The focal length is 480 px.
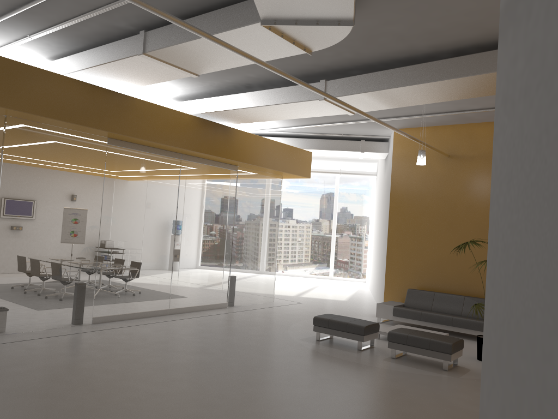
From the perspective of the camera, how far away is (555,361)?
2.41m

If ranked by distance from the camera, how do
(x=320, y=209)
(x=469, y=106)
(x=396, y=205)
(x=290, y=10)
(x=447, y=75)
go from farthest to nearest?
(x=320, y=209)
(x=396, y=205)
(x=469, y=106)
(x=447, y=75)
(x=290, y=10)

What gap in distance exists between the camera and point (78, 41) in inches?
289

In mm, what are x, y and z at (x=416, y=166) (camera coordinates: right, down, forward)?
(3213, -1016, 11329)

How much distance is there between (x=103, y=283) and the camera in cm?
859

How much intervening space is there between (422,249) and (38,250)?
789cm

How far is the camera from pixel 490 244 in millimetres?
3565

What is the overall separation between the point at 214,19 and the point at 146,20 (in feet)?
4.02

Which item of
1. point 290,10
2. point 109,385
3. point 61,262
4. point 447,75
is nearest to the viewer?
point 290,10

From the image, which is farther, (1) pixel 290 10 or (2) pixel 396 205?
(2) pixel 396 205

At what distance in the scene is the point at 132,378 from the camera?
18.7 feet

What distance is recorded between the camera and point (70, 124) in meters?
7.56

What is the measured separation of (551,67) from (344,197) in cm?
1720

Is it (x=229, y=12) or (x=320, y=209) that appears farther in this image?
(x=320, y=209)

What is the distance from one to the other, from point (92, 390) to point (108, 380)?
36cm

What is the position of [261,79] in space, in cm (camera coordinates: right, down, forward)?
(-32, -230, 860)

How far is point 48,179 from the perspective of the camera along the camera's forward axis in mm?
7746

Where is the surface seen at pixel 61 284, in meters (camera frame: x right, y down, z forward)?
(-3.58, 1.24, 7.97)

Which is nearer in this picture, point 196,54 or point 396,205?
point 196,54

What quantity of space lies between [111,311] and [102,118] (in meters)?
3.44

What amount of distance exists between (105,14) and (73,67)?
5.45 ft

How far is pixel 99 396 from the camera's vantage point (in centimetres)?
505

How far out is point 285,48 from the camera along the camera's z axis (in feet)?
19.6
